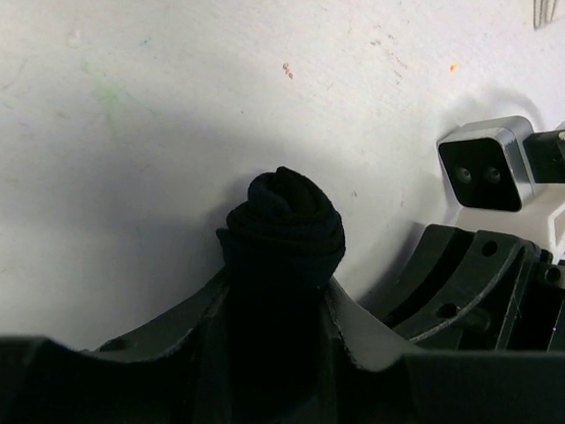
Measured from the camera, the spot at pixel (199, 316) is 9 centimeters away.
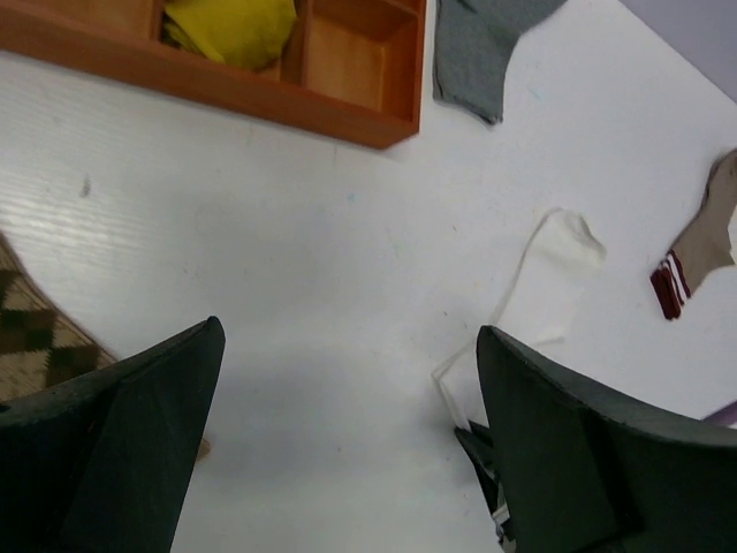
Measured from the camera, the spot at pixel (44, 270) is 25 centimeters away.
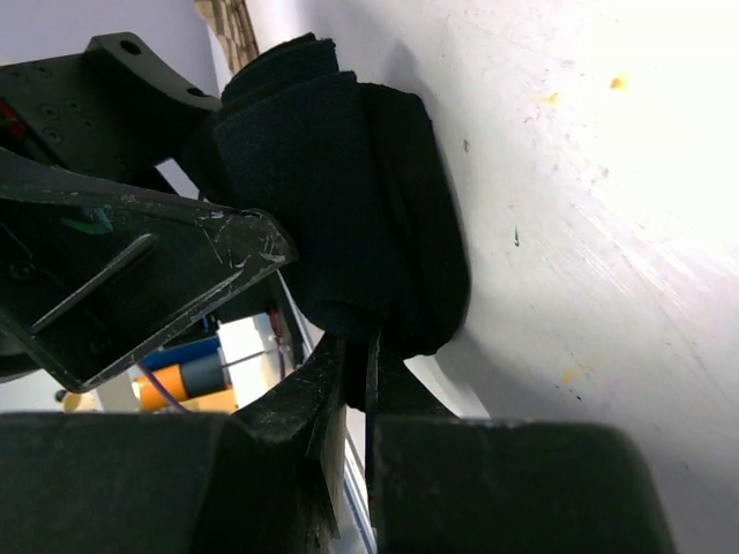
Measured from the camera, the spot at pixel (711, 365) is 7 centimeters away.
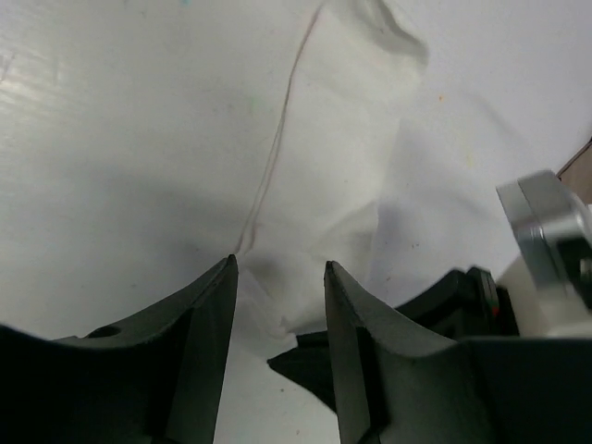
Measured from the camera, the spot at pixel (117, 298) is 17 centimeters away.
